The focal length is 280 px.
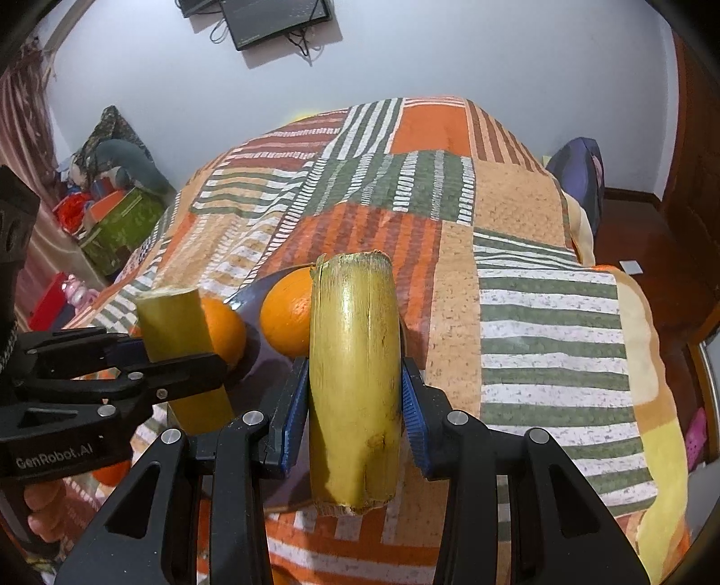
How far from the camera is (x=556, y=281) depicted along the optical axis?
16.7cm

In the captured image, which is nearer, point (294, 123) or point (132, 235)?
point (294, 123)

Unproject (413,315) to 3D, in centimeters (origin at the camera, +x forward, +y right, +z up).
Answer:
(19.0, 4.3, -1.2)

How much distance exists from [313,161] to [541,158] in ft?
4.054

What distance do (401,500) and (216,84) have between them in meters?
1.440

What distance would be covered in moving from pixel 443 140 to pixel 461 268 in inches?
9.54

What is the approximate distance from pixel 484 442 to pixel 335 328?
0.065 meters

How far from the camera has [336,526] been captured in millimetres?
111

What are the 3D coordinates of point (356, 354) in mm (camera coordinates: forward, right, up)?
(97, 2, -20)

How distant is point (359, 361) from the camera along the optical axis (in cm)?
9.7

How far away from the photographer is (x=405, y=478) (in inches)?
4.76

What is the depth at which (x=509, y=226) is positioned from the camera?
259 mm

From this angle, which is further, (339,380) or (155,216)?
(155,216)

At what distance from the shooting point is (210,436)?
0.071 metres

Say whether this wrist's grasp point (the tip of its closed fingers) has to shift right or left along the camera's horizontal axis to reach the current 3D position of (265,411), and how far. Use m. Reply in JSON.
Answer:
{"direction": "left", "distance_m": 0.029}

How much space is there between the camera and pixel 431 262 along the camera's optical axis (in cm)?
24.0

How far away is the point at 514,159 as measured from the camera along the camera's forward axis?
0.296m

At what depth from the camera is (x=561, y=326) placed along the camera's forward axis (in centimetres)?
15.1

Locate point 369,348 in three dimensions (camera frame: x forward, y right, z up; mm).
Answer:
(98, 6, -18)

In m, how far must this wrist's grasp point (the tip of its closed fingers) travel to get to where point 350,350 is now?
0.036

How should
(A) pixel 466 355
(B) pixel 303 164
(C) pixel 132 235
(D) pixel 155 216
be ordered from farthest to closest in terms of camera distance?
1. (D) pixel 155 216
2. (C) pixel 132 235
3. (B) pixel 303 164
4. (A) pixel 466 355

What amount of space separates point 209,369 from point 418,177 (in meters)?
0.275

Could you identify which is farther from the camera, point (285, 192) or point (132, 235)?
point (132, 235)

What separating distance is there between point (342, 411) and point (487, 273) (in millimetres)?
156

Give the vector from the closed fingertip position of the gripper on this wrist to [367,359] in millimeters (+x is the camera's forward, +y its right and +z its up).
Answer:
(-32, 5, 15)

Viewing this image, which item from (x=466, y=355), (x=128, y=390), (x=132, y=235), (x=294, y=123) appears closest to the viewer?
(x=128, y=390)

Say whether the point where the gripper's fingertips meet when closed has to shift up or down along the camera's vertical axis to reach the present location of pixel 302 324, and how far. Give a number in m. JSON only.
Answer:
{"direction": "up", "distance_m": 0.021}
